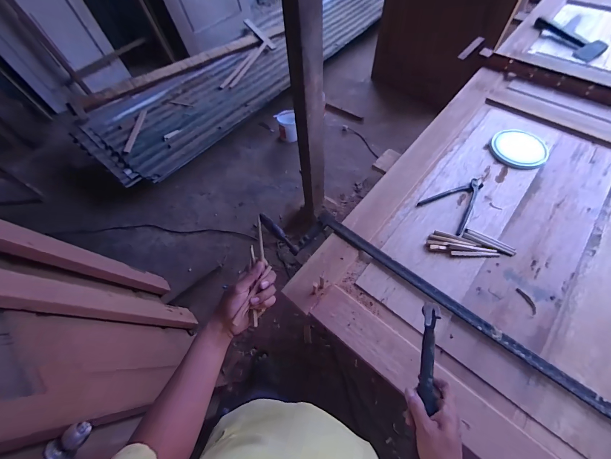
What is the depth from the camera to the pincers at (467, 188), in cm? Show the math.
Opposite edges: (416, 206), (483, 182)
True size across the view: about 21.9 cm
Apparent size = sqrt((483 - 416)^2 + (206 - 182)^2) = 71 px
Focal length: about 270 px
Depth = focal length * true size / apparent size = 270 * 21.9 / 71 = 83.3 cm
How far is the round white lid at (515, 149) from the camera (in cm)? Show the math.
Opposite edges: (491, 139), (547, 160)
True size across the view: about 20.2 cm
Apparent size = sqrt((547 - 491)^2 + (160 - 139)^2) = 60 px
Depth = focal length * true size / apparent size = 270 * 20.2 / 60 = 90.9 cm
